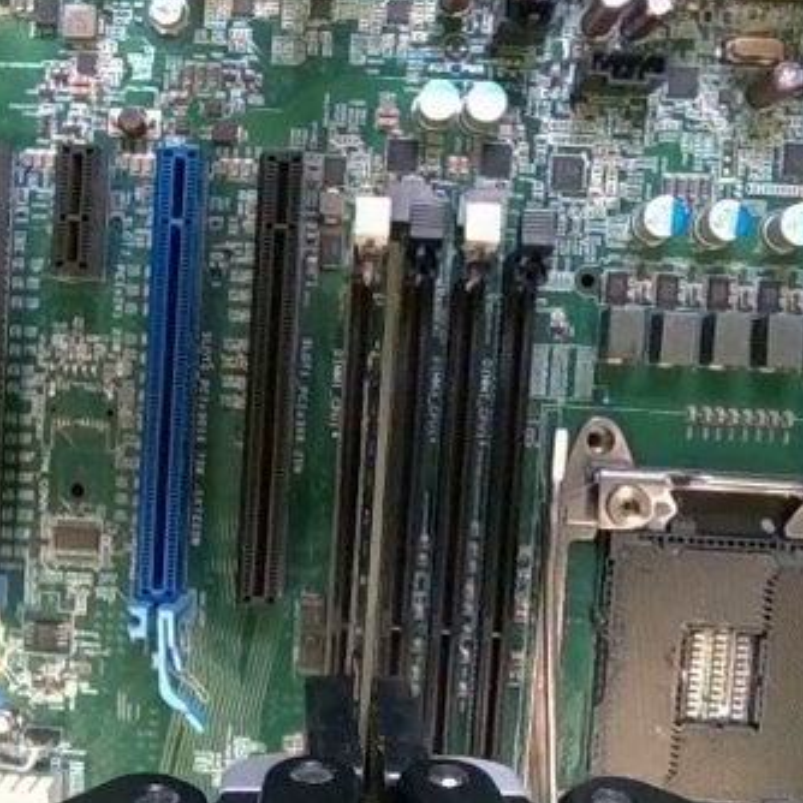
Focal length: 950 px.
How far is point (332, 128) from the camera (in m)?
0.192
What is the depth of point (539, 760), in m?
0.195
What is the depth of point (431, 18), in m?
0.190
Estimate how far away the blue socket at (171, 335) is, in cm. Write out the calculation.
Real size ≈ 9.0 cm
Opposite edges: (159, 607), (180, 148)
Size in pixels = √((180 − 159)² + (607 − 148)²) = 459 px
Depth = focal length × real size / size in pixels = 950 × 9.0 / 459 = 18.6 cm
